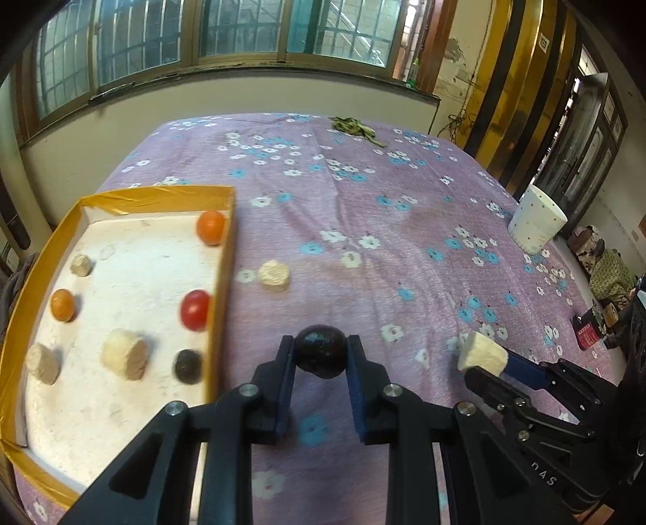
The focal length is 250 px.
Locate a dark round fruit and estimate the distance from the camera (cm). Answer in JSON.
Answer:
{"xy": [320, 355], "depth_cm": 10.7}

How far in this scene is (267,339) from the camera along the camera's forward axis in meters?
0.187

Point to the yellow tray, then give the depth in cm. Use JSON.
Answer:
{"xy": [226, 250], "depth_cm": 19.7}

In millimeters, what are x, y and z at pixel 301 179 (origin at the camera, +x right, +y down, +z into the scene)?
(-26, -145, 341)

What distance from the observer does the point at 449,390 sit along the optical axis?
6.91 inches

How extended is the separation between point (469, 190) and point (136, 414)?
617 mm

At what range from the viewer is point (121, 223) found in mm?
232

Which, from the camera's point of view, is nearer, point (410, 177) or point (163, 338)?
point (163, 338)

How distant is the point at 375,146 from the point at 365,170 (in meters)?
0.144

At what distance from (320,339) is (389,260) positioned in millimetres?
174

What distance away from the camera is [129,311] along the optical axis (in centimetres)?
17.3

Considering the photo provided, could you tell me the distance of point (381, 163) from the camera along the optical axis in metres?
0.423

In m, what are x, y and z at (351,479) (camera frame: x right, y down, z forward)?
(0.022, 0.137, 0.127)

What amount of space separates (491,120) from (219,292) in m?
1.602

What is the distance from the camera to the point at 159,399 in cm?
13.8

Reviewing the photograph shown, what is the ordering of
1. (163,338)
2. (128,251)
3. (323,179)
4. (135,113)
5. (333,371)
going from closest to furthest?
(333,371)
(163,338)
(128,251)
(323,179)
(135,113)

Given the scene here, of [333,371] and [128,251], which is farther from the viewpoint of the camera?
[128,251]

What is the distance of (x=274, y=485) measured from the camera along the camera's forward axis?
11.9 centimetres

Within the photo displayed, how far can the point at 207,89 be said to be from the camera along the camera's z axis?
846mm

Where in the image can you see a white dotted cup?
[537,224]
